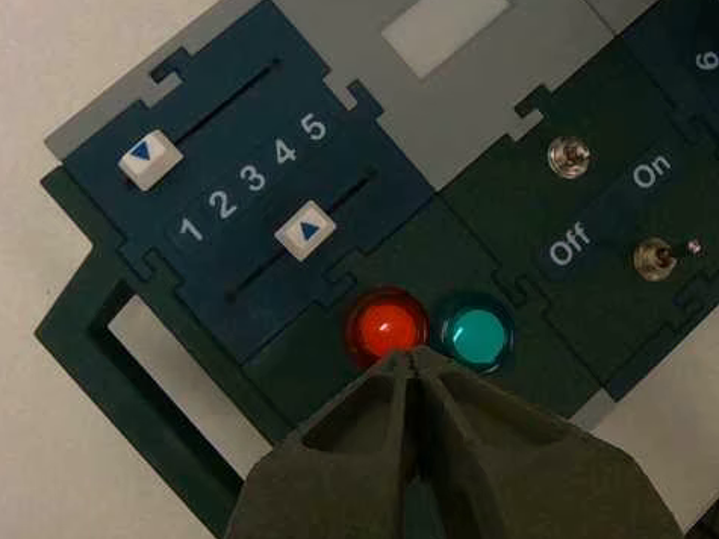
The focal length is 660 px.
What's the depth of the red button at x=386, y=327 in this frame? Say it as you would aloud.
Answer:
twenty-four centimetres
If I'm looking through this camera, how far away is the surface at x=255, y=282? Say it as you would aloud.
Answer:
twenty-four centimetres
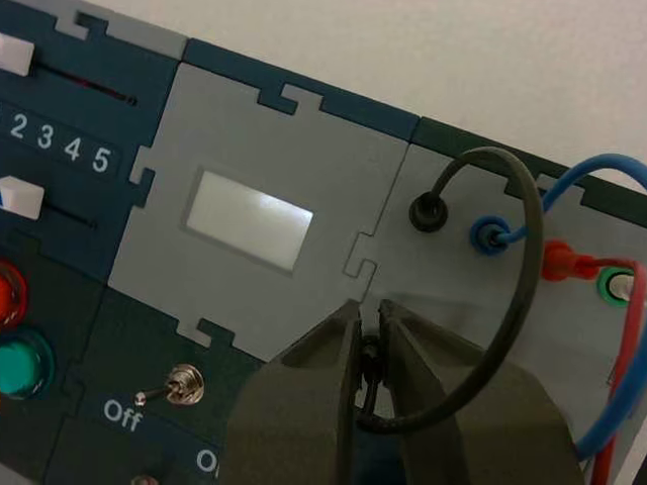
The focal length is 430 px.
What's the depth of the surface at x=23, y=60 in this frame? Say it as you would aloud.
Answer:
eighteen centimetres
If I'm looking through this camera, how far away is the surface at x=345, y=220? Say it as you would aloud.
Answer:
sixteen centimetres
